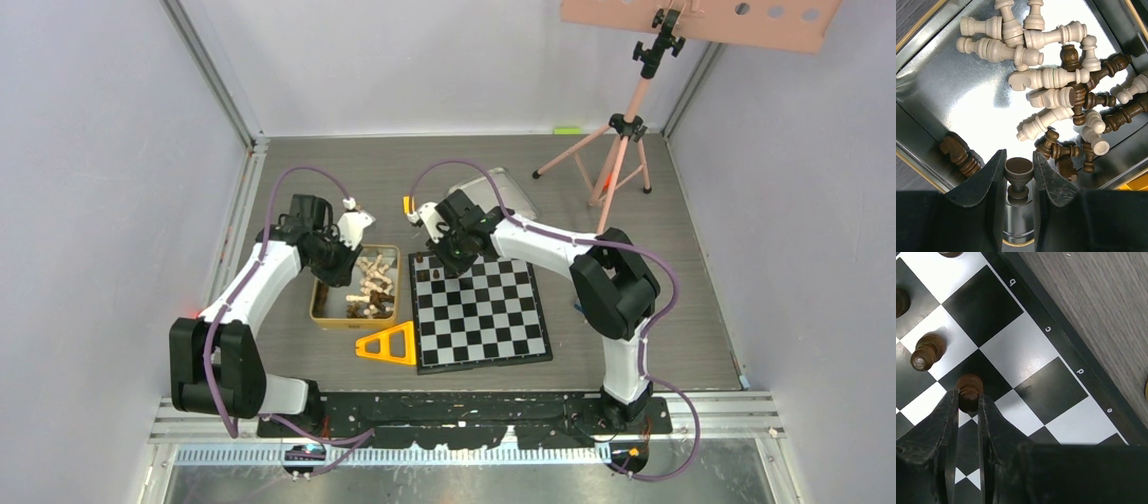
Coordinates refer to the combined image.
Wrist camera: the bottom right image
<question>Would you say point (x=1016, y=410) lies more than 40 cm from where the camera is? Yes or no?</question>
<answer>No.</answer>
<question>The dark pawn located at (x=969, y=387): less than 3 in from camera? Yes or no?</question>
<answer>No.</answer>
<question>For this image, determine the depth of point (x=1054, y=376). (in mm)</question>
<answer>Point (x=1054, y=376) is at a depth of 167 mm.</answer>
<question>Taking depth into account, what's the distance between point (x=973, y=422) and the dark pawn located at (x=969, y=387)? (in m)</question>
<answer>Point (x=973, y=422) and the dark pawn located at (x=969, y=387) sit about 0.030 m from each other.</answer>
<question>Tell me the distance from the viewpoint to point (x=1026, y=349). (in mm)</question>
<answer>Along the camera's viewing axis, point (x=1026, y=349) is 159 mm out.</answer>
